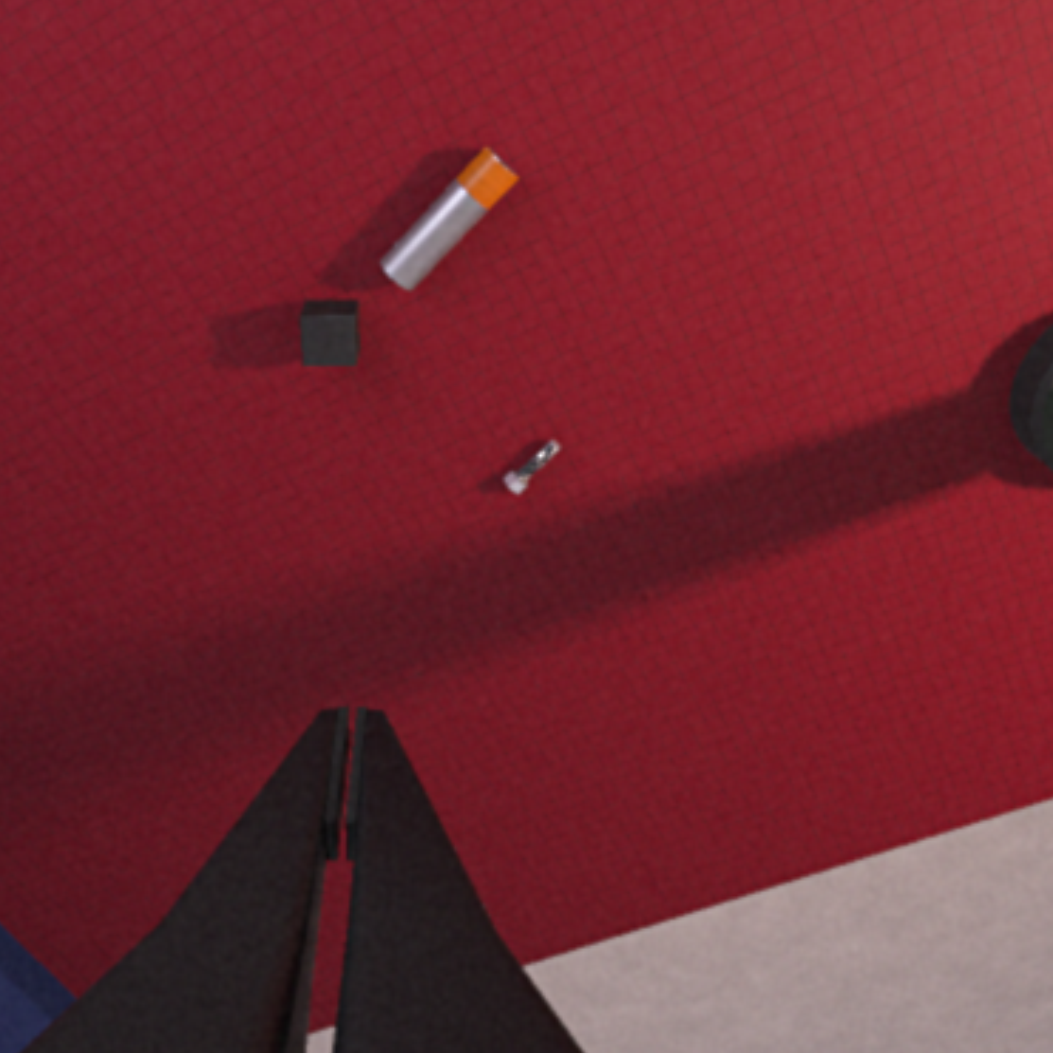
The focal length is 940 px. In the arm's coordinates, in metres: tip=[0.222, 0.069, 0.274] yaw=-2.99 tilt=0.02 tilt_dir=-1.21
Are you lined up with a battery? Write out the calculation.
Battery: at (449, 219)
Spot straight below the gripper: (412, 209)
Gap right in the picture: about 0.015 m
Gap up in the picture: about 0.001 m
Picture right, in the arm's axes = (cos(yaw), sin(yaw)) = (cos(-2.99), sin(-2.99)) = (-0.989, -0.151)
Picture up, in the arm's axes = (-sin(yaw), cos(yaw)) = (0.151, -0.989)
Move = gap right * picture right + gap up * picture up = 0.015 * (-0.989, -0.151) + 0.001 * (0.151, -0.989) = (-0.015, -0.003) m
New position = tip + move = (0.222, 0.069) + (-0.015, -0.003) = (0.207, 0.066) m
Distance to move = sqrt((-0.015)^2 + (-0.003)^2) = 0.015 m
Lined up (within 0.02 m)? 0.015 < 0.02, so yes
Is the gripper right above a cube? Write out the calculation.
Cube: at (330, 333)
Spot straight below the gripper: (412, 209)
Gap right in the picture: about -0.035 m
Gap up in the picture: about -0.047 m
Picture right, in the arm's axes = (cos(yaw), sin(yaw)) = (cos(-2.99), sin(-2.99)) = (-0.989, -0.151)
Picture up, in the arm's axes = (-sin(yaw), cos(yaw)) = (0.151, -0.989)
Move = gap right * picture right + gap up * picture up = -0.035 * (-0.989, -0.151) + (-0.047) * (0.151, -0.989) = (0.028, 0.052) m
New position = tip + move = (0.222, 0.069) + (0.028, 0.052) = (0.250, 0.121) m
Distance to move = sqrt(0.028^2 + 0.052^2) = 0.059 m
Lined up (within 0.02 m)? 0.059 >= 0.02, so no
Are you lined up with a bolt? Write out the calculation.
Bolt: at (532, 466)
Spot straight below the gripper: (412, 209)
Gap right in the picture: about 0.057 m
Gap up in the picture: about -0.119 m
Picture right, in the arm's axes = (cos(yaw), sin(yaw)) = (cos(-2.99), sin(-2.99)) = (-0.989, -0.151)
Picture up, in the arm's axes = (-sin(yaw), cos(yaw)) = (0.151, -0.989)
Move = gap right * picture right + gap up * picture up = 0.057 * (-0.989, -0.151) + (-0.119) * (0.151, -0.989) = (-0.074, 0.109) m
New position = tip + move = (0.222, 0.069) + (-0.074, 0.109) = (0.148, 0.178) m
Distance to move = sqrt((-0.074)^2 + 0.109^2) = 0.132 m
Lined up (within 0.02 m)? 0.132 >= 0.02, so no
